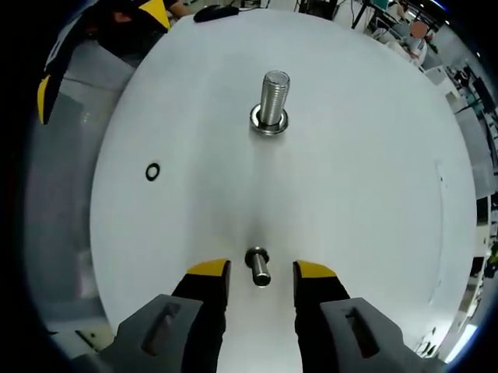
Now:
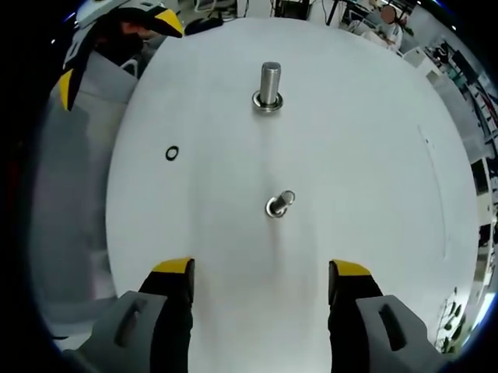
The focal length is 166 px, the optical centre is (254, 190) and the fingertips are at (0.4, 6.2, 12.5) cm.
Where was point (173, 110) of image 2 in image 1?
[161, 117]
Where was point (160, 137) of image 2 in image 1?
[143, 150]
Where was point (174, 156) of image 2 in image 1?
[155, 175]
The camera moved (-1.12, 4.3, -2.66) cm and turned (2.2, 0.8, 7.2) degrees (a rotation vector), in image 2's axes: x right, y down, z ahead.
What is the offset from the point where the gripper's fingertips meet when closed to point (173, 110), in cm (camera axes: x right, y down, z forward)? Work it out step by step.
Same point in image 1: (161, 117)
Lens distortion: too large to triangulate
Depth ≈ 18.6 cm
Right of the camera ≈ -11.0 cm
Down from the camera ≈ -10.8 cm
Offset = (right, down, depth) - fingertips = (-11.0, -10.8, 18.6) - (0.4, 6.2, 12.5) = (-11.4, -17.0, 6.1) cm
Between the fingers? no
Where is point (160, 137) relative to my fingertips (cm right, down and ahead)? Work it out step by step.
Same point in image 1: (143, 150)
Lens distortion: too large to triangulate
Depth ≈ 17.6 cm
Right of the camera ≈ -11.8 cm
Down from the camera ≈ -6.7 cm
Offset = (right, down, depth) - fingertips = (-11.8, -6.7, 17.6) - (0.4, 6.2, 12.5) = (-12.2, -12.9, 5.1) cm
Between the fingers? no
